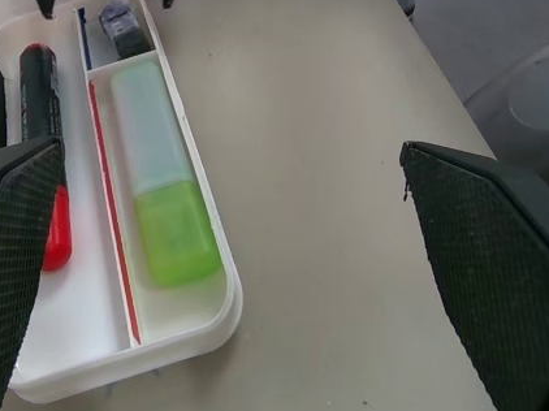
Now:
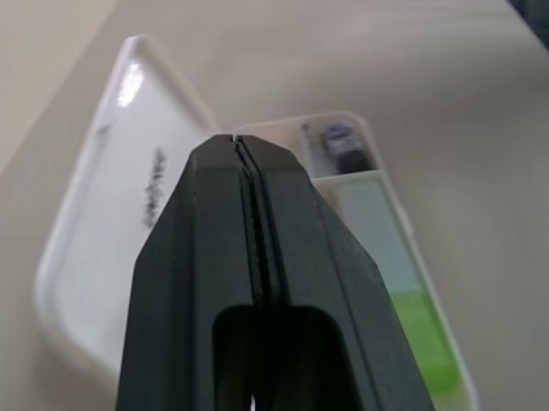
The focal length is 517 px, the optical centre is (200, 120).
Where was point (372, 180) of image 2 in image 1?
[149, 61]
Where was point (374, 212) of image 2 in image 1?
[149, 98]
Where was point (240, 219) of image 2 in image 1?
on the gripper
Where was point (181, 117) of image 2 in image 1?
out of view
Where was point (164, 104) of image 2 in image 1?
out of view
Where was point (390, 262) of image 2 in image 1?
[162, 150]
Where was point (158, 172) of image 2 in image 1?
out of view
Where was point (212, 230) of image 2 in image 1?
on the gripper
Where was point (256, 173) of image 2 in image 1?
on the gripper
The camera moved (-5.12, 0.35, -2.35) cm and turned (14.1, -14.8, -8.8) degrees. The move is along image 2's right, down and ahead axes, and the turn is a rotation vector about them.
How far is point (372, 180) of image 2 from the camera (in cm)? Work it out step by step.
Match in image 1: (149, 61)
Lens distortion: small
With the camera's turn undone = (149, 61) rotated by (-14.1, 14.8, 8.8) degrees = (283, 192)
Disparity in x = 283 - 372 = -89 px
Pixels from centre = 283 - 200 = 83 px
Depth = (focal length * move right - pixels from centre * move ahead) / disparity = (517 * (-5.12) - 83 * (-2.35)) / (-89) = (-2647.04 - (-195.05)) / (-89) = -2451.99 / (-89) = 27.6 cm
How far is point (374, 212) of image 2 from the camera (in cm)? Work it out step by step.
Match in image 1: (149, 98)
Lens distortion: small
With the camera's turn undone = (149, 98) rotated by (-14.1, 14.8, 8.8) degrees = (278, 230)
Disparity in x = 278 - 374 = -96 px
Pixels from centre = 278 - 200 = 78 px
Depth = (focal length * move right - pixels from centre * move ahead) / disparity = (517 * (-5.12) - 78 * (-2.35)) / (-96) = (-2647.04 - (-183.3)) / (-96) = -2463.74 / (-96) = 25.7 cm
